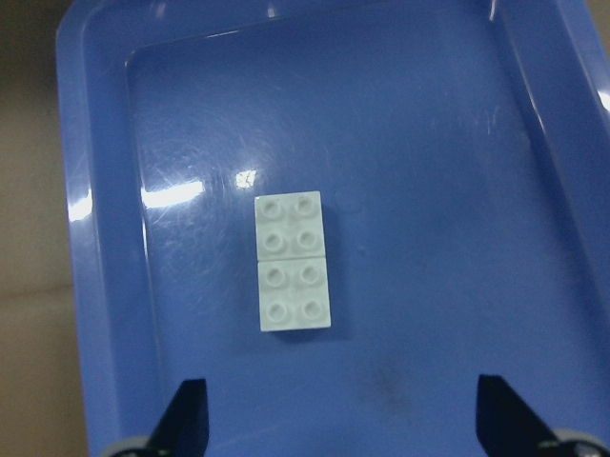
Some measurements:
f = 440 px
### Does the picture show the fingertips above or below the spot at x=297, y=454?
above

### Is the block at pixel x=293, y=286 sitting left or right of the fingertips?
left

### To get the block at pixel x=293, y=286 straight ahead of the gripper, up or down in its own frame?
up

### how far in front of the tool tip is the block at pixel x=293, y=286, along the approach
4.6 centimeters

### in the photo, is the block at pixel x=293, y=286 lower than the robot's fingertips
no

